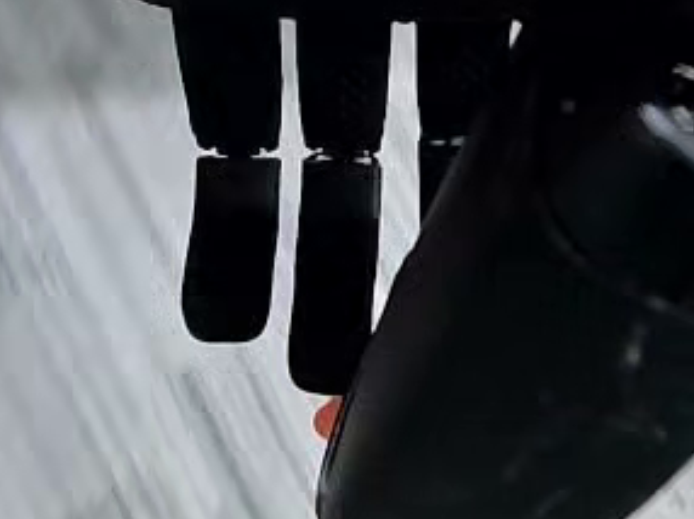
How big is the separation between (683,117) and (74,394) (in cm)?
75.8

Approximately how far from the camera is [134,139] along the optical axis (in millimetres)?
879

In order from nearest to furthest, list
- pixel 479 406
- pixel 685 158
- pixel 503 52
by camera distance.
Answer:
pixel 685 158 → pixel 479 406 → pixel 503 52

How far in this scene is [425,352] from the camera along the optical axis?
0.07 metres

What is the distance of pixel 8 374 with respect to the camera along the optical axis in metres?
0.71

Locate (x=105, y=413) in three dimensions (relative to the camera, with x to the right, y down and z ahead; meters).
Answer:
(-0.229, 0.148, 0.754)

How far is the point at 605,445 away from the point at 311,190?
0.312ft

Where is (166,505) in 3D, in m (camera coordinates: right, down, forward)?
(-0.171, 0.238, 0.758)

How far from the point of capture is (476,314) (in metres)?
0.06

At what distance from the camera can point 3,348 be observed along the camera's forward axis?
0.72 metres

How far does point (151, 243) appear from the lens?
84.7cm

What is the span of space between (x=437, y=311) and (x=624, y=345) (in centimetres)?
1.7

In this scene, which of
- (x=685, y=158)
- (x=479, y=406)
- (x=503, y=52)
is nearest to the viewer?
(x=685, y=158)

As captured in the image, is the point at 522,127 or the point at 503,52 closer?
the point at 522,127

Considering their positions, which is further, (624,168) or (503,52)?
(503,52)

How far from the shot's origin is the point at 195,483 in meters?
0.78

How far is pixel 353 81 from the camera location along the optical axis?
0.14 metres

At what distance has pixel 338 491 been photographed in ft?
0.31

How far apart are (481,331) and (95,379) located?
74.7cm

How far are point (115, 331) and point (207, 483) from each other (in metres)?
0.18

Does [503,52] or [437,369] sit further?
[503,52]

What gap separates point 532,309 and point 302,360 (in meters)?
0.09

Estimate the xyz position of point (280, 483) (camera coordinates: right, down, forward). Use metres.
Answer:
(-0.069, 0.246, 0.842)
